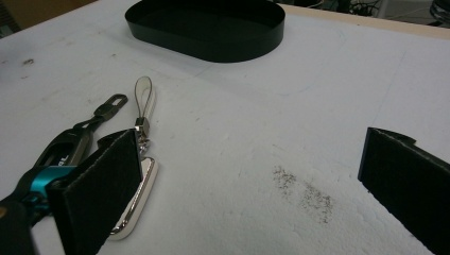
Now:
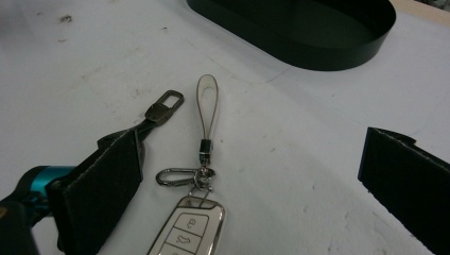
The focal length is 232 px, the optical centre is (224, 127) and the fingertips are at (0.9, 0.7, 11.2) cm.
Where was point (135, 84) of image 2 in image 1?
[87, 96]
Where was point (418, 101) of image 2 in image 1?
[309, 68]
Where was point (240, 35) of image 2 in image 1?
[175, 49]
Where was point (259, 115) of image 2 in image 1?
[187, 98]
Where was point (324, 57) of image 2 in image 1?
[235, 50]
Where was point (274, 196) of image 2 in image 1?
[197, 148]
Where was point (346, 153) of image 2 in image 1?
[254, 111]
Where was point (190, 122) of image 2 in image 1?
[132, 114]
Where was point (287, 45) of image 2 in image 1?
[206, 47]
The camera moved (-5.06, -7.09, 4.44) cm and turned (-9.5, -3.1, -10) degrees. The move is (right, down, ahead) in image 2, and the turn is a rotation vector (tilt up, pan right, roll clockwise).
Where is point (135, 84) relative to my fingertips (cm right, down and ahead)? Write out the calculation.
Match in image 1: (87, 96)
Lens distortion: small
Without the rotation = (87, 96) rotated by (9.5, 3.1, 10) degrees = (109, 34)
Shift in y = 34 - 84 = -50 px
Pixels from centre = 34 - 127 = -93 px
Depth = (focal length · move down - pixels from centre · move ahead) / shift = (232 · (-7.09) - (-93) · 4.44) / (-50) = (-1644.88 - (-412.92)) / (-50) = -1231.96 / (-50) = 24.6 cm
Right of the camera ≈ -9.6 cm
Down from the camera ≈ -4.6 cm
From the fingertips = (right, down, depth) - fingertips = (-9.6, -4.6, 24.6) - (0.9, 0.7, 11.2) = (-10.5, -5.3, 13.4) cm
Would the fingertips close on that exact spot? no
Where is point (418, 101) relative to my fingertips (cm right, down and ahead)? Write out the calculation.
Match in image 1: (309, 68)
Lens distortion: small
Without the rotation = (309, 68) rotated by (9.5, 3.1, 10) degrees = (342, 42)
Shift in x = 342 - 418 = -76 px
Pixels from centre = 342 - 224 = 118 px
Depth = (focal length · move right - pixels from centre · move ahead) / shift = (232 · (-5.06) - 118 · 4.44) / (-76) = (-1173.92 - 523.92) / (-76) = -1697.84 / (-76) = 22.3 cm
Right of the camera ≈ 18.9 cm
Down from the camera ≈ -2.5 cm
From the fingertips = (right, down, depth) - fingertips = (18.9, -2.5, 22.3) - (0.9, 0.7, 11.2) = (18.0, -3.2, 11.1) cm
Would the fingertips close on that exact spot? no
